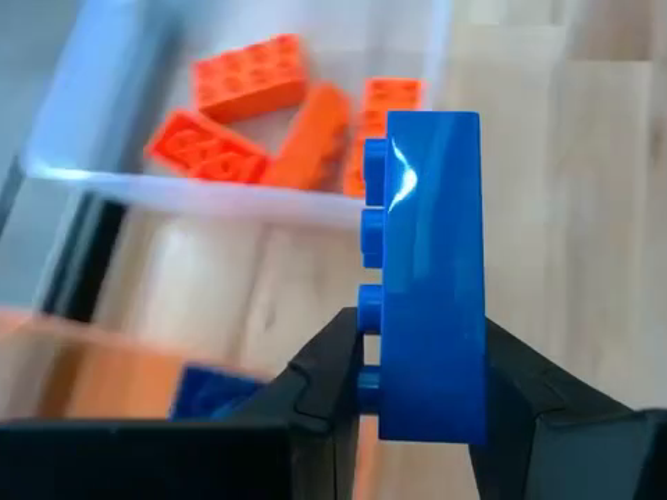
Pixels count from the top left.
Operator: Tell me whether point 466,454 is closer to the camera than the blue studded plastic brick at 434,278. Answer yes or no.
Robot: No
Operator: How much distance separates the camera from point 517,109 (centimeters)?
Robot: Approximately 22.3 centimeters
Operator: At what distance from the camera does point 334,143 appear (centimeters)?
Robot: Approximately 22.7 centimeters
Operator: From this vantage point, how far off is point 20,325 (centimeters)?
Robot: Approximately 21.2 centimeters
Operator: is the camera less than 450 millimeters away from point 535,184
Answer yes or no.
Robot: Yes
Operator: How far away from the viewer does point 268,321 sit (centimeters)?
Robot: Approximately 23.3 centimeters
